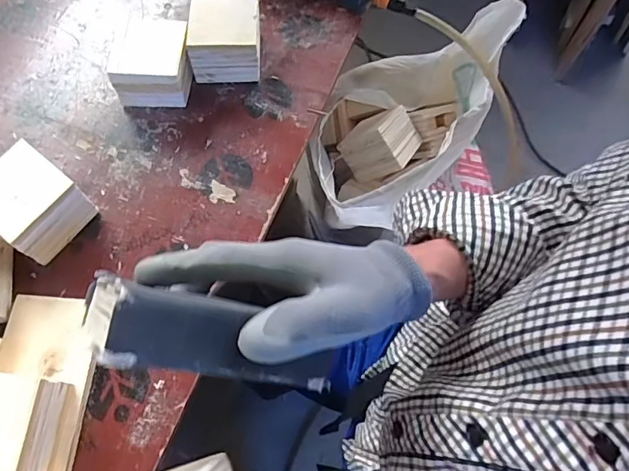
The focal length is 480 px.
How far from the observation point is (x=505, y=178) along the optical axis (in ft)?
4.706

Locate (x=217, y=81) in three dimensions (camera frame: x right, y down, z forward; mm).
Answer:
(-136, -215, 644)

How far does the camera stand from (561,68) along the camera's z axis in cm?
149.3

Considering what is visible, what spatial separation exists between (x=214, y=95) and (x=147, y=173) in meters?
0.145

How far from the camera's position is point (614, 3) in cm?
141.0

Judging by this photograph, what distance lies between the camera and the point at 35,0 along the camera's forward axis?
26.49 inches

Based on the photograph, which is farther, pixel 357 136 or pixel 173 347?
pixel 357 136

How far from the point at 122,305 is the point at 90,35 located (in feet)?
1.950

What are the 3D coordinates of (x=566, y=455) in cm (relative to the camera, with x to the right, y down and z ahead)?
(11.7, 10.2, 25.2)

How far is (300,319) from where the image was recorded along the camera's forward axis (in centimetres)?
26.6

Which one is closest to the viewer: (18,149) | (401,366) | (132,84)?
(401,366)

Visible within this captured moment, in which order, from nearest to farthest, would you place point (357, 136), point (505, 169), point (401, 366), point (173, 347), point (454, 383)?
point (173, 347) → point (454, 383) → point (401, 366) → point (357, 136) → point (505, 169)

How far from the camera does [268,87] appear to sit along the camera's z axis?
0.645 metres

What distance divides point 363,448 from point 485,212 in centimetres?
27.6

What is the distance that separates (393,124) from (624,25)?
118.1 centimetres

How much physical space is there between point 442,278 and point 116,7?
63.1cm

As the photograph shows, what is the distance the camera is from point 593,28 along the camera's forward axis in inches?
58.31

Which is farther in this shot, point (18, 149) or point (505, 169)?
point (505, 169)

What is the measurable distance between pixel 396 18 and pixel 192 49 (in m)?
0.317

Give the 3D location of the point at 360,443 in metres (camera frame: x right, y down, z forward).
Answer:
(0.043, 0.206, 0.515)

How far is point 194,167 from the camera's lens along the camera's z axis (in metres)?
0.598

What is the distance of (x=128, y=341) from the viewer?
0.231m

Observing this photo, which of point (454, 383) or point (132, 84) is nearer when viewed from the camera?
point (454, 383)
